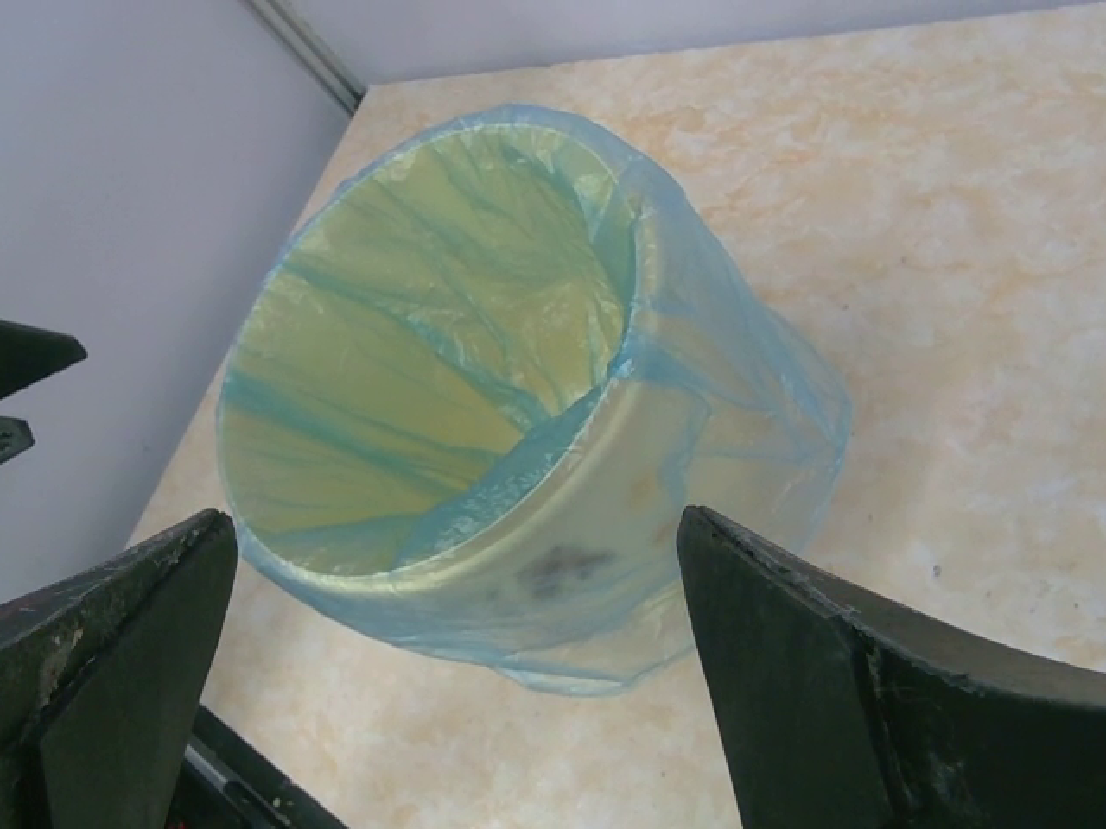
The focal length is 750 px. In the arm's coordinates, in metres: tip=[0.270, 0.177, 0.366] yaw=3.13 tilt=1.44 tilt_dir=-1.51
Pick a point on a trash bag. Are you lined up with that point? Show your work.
Trash bag: pixel (519, 372)
Where the gripper would land if lowered straight down: (792, 746)
Gap right in the picture ≈ -0.101 m
Gap up in the picture ≈ 0.219 m
Picture right, in the arm's axes = (cos(yaw), sin(yaw)) = (cos(3.13), sin(3.13)) = (-1.000, 0.012)
Picture up, in the arm's axes = (-sin(yaw), cos(yaw)) = (-0.012, -1.000)
Move = gap right * picture right + gap up * picture up = -0.101 * (-1.000, 0.012) + 0.219 * (-0.012, -1.000) = (0.098, -0.220) m
Target = tip + move = (0.270, 0.177) + (0.098, -0.220) = (0.368, -0.043) m
Distance to move = sqrt(0.098^2 + (-0.220)^2) = 0.241 m
Lined up (within 0.02 m)? 0.241 >= 0.02, so no
